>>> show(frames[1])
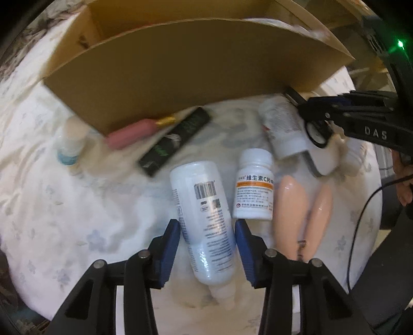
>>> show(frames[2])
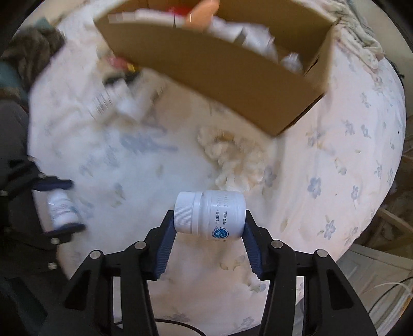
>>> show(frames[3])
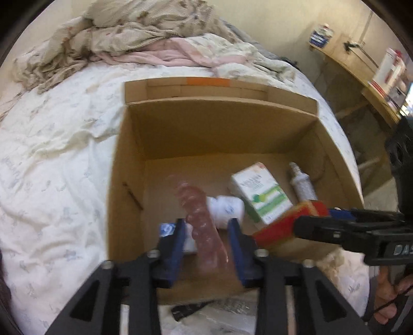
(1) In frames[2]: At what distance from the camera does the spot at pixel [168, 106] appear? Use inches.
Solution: Approximately 6.7 in.
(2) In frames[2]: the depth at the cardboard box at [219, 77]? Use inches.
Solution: About 4.8 in from the camera.
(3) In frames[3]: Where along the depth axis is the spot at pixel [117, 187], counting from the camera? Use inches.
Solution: 4.6 in from the camera.
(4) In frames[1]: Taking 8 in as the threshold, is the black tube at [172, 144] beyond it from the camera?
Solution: no
